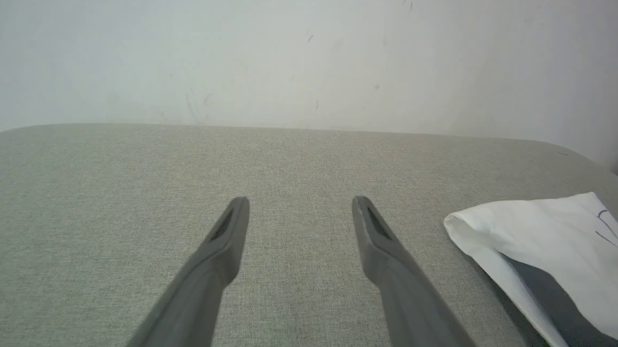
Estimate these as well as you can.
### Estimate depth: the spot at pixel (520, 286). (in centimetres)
about 19.4 centimetres

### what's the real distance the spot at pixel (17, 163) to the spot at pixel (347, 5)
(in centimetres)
about 51.7 centimetres

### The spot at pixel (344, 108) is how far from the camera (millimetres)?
about 571 millimetres

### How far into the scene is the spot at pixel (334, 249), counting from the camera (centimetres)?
about 22.2 centimetres

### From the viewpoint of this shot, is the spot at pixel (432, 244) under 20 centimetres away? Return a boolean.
false

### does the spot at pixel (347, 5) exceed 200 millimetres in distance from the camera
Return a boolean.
true

